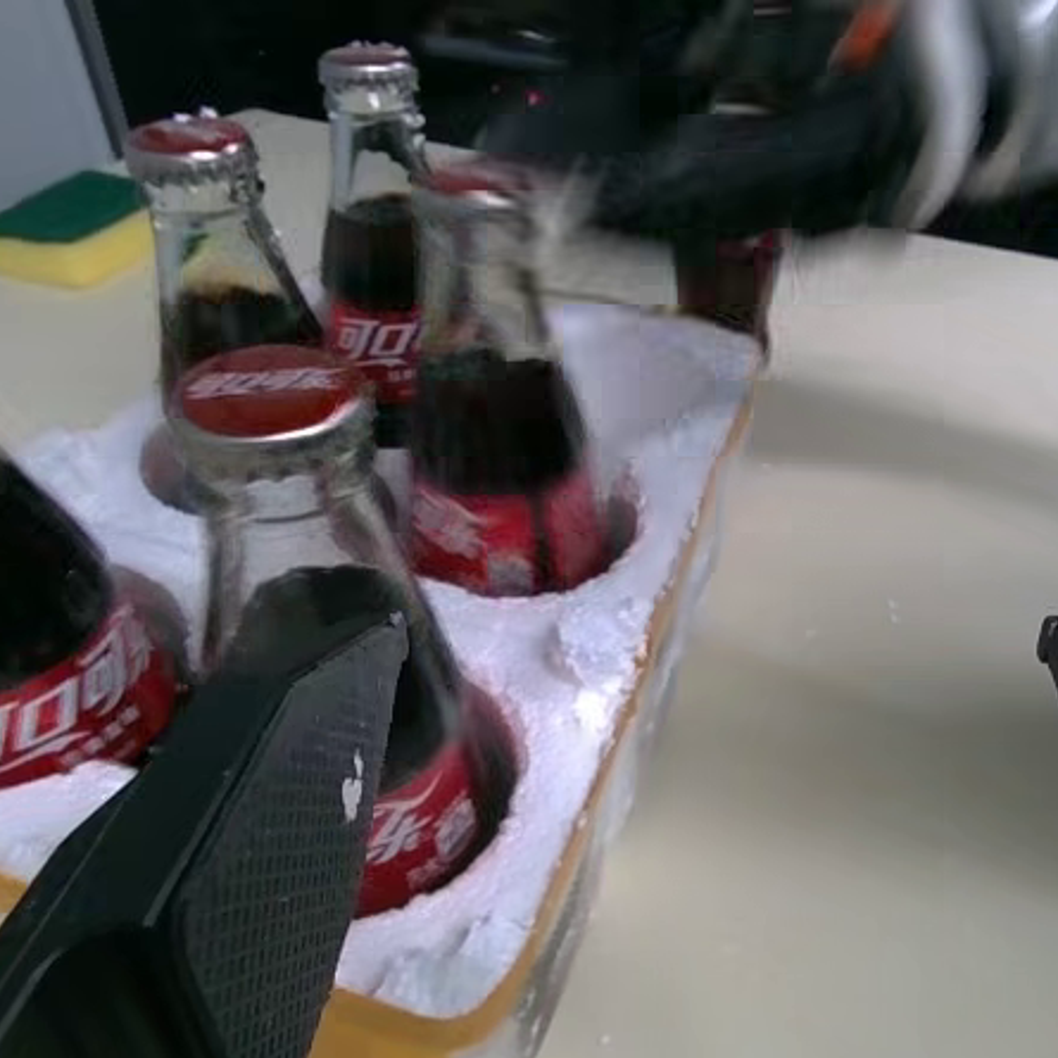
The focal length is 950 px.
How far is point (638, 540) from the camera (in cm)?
24.9
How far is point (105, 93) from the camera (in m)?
0.874
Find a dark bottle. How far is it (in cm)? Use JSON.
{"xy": [367, 77], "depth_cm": 27.2}
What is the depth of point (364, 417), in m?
0.143
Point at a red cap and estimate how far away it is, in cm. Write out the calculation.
Pixel: (267, 391)
Opposite edges: (177, 392), (364, 392)
Size in pixels = 364 - 177 = 187 px
Physical size ≈ 2.7 cm
Distance = focal length · physical size / size in pixels = 950 · 2.7 / 187 = 13.7 cm
